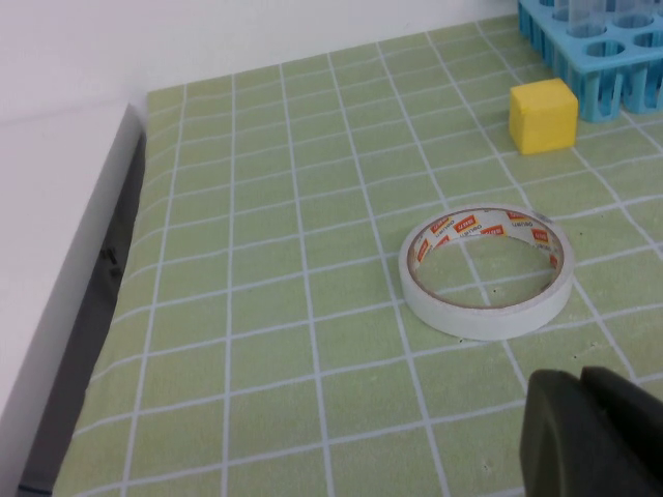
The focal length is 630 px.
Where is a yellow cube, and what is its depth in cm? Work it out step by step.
Pixel: (544, 106)
Opposite edges: (538, 82), (549, 150)
Size in pixels = sqrt((549 - 538)^2 + (150 - 82)^2) = 69 px
Real size: about 5.0 cm
Depth = focal length * real size / size in pixels = 630 * 5.0 / 69 = 45.7 cm
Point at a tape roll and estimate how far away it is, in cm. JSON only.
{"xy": [489, 220], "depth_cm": 39.4}
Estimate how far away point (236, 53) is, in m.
0.673
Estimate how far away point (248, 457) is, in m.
0.309
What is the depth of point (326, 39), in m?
0.672
